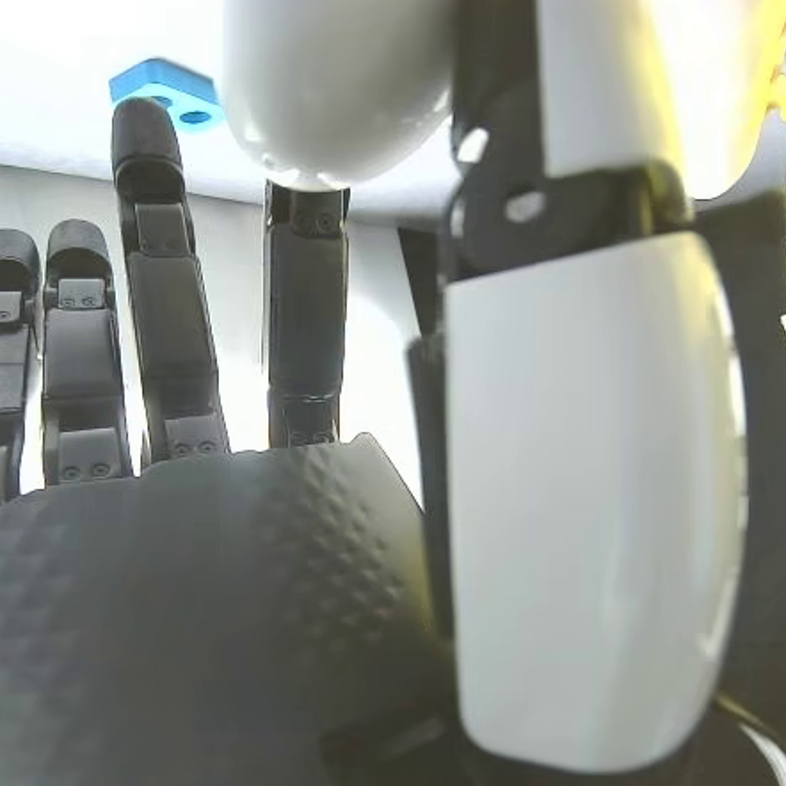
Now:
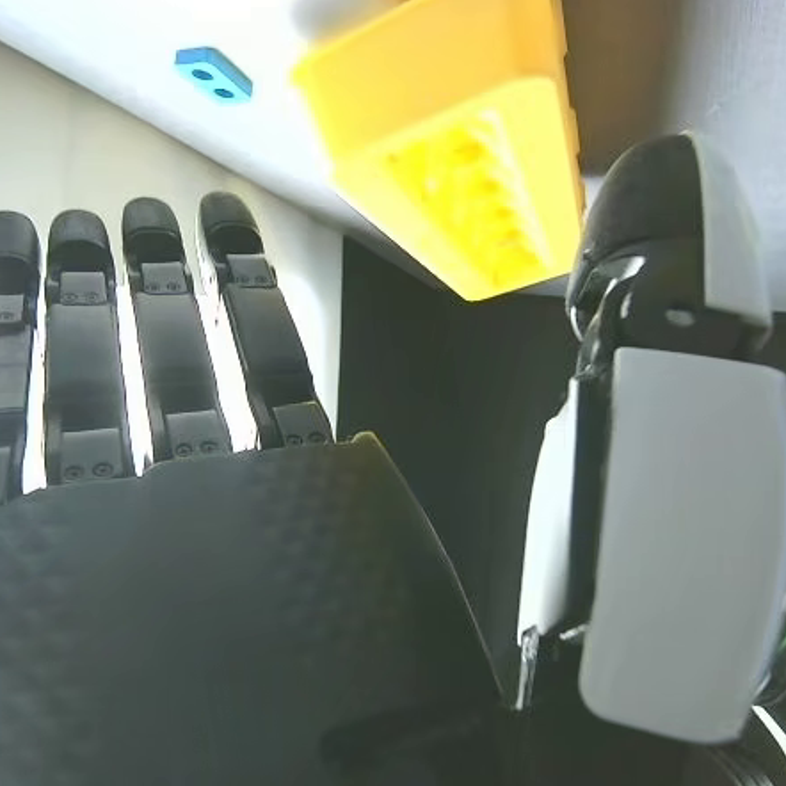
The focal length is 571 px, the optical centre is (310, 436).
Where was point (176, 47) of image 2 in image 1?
[107, 77]
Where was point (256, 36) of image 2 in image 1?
[210, 19]
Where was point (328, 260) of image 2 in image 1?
[385, 263]
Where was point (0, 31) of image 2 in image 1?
out of view
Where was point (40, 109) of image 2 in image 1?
out of view
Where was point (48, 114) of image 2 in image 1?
out of view
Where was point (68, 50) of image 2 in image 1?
out of view
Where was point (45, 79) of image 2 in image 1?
out of view
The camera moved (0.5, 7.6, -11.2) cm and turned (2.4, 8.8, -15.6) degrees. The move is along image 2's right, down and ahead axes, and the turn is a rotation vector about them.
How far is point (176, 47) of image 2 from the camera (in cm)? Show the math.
In image 1: (107, 77)
Lens distortion: too large to triangulate
Depth: about 32.9 cm
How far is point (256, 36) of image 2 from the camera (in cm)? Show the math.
In image 1: (210, 19)
Lens distortion: too large to triangulate
Depth: about 30.0 cm
